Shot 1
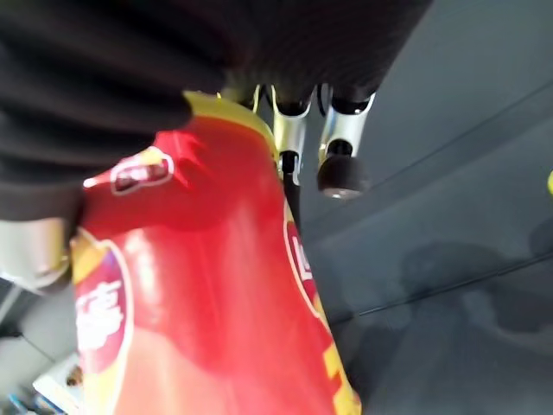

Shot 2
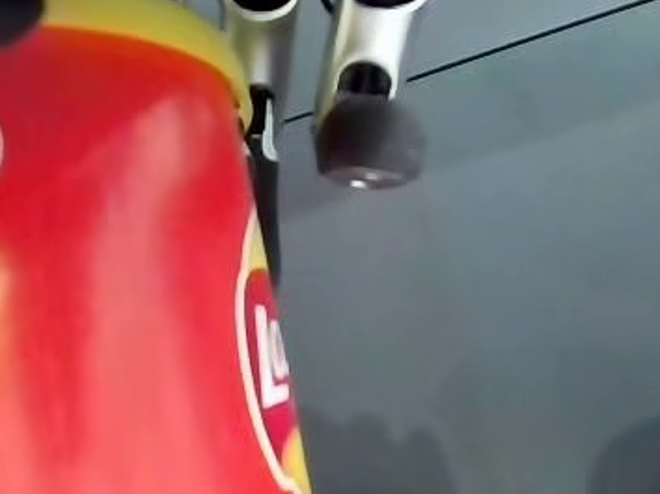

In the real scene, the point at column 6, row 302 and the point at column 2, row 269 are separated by 0.004 meters, point to point.
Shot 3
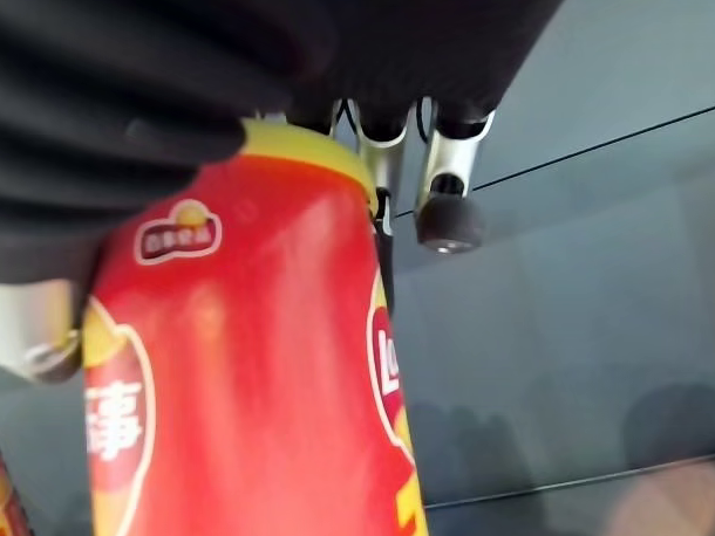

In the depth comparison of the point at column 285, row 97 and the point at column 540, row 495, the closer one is the point at column 285, row 97.
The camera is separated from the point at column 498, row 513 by 0.310 meters.
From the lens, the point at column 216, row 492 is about 0.058 meters away.
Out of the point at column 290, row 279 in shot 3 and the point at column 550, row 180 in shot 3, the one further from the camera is the point at column 550, row 180 in shot 3.
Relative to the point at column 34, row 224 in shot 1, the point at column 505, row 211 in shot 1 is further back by 0.335 meters.
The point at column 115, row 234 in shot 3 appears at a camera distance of 0.068 meters.
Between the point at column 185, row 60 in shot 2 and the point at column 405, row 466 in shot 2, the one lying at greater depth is the point at column 405, row 466 in shot 2.
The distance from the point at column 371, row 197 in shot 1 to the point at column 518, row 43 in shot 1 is 0.252 meters.
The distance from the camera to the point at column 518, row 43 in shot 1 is 0.311 meters.
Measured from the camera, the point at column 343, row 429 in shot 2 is 0.322 meters away.
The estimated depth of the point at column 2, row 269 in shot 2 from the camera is 0.058 meters.
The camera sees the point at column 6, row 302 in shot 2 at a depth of 0.058 meters.
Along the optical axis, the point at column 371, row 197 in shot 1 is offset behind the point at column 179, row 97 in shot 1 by 0.400 meters.
